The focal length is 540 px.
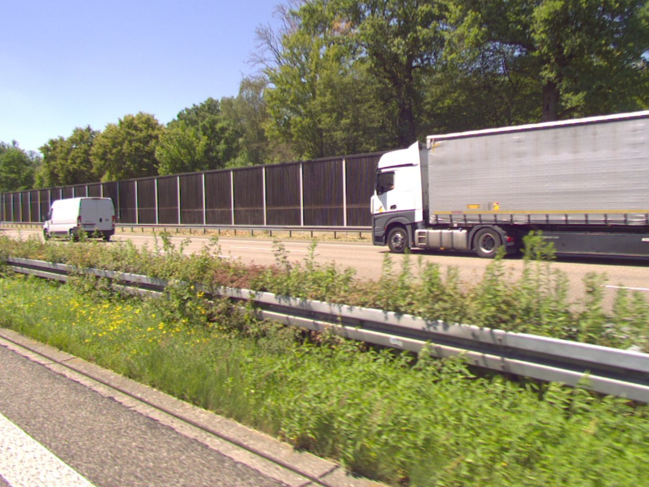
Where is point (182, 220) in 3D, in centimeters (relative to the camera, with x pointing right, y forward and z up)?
(-1199, 4730, 193)

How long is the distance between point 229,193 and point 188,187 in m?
5.96

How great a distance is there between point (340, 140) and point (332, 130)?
3.98 meters

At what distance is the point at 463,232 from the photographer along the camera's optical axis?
17451 mm

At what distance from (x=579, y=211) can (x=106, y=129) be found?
52842 mm

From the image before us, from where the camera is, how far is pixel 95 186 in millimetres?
60055

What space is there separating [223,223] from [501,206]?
97.3 ft

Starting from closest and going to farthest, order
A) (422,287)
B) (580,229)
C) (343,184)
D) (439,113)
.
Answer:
(422,287)
(580,229)
(343,184)
(439,113)

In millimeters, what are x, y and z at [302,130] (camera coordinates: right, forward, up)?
(-1361, 35190, 7184)

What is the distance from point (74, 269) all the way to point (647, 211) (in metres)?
13.1

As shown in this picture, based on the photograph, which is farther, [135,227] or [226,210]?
[226,210]

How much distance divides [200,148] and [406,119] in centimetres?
1880

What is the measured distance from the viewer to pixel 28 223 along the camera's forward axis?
77389 mm

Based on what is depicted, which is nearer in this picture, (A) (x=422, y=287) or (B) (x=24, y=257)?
(A) (x=422, y=287)

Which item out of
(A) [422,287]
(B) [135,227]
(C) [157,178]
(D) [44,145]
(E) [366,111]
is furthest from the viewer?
(D) [44,145]

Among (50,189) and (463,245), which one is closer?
(463,245)

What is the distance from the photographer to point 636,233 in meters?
14.0

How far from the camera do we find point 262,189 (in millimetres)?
38848

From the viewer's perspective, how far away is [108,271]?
838cm

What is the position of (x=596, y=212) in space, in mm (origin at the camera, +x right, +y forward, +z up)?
(7504, 14230, 806)

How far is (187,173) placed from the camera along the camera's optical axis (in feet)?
166

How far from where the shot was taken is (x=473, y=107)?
4007 centimetres

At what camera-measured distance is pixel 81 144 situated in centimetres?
6882
